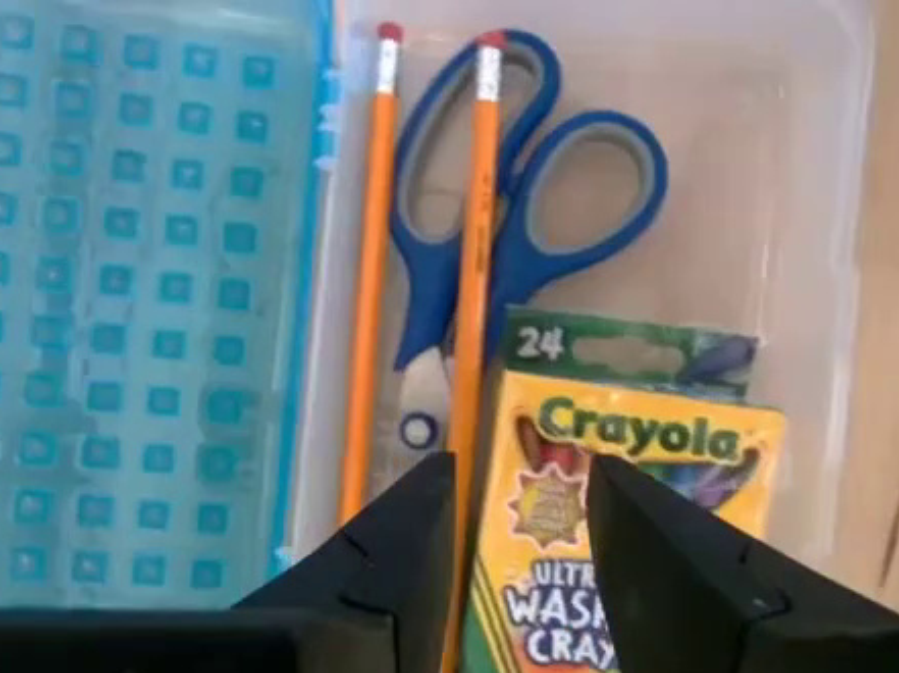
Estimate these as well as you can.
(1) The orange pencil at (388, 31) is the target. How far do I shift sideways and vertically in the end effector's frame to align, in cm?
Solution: The alignment correction needed for the orange pencil at (388, 31) in the gripper's frame is 3.1 cm left and 8.2 cm up.
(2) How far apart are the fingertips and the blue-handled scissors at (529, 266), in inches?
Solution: About 3.7 in.
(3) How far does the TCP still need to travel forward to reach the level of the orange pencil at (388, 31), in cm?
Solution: About 10.5 cm along the axis.
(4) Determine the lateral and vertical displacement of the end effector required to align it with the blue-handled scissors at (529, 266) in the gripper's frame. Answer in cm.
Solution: The gripper should go 0.8 cm right and 2.0 cm up.
